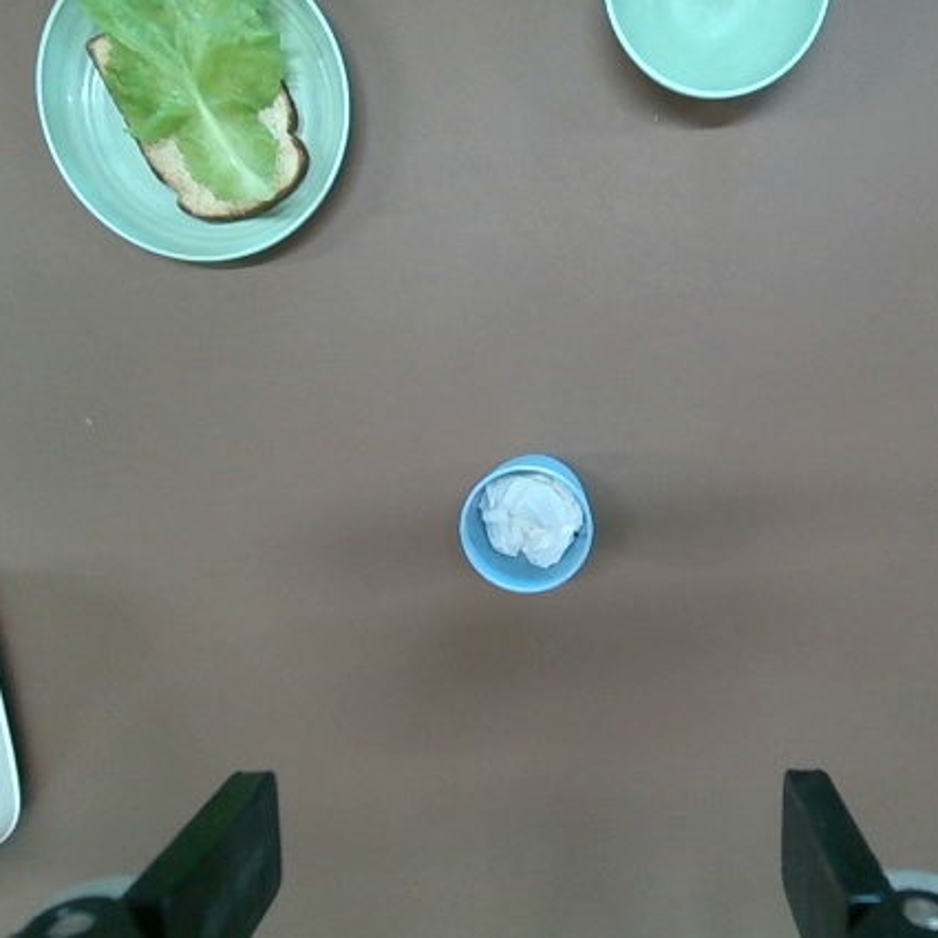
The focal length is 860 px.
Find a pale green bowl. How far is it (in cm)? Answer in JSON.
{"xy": [718, 5], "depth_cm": 53.9}
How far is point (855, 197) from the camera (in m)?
0.572
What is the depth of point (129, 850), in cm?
66.6
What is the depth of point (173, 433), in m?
0.605
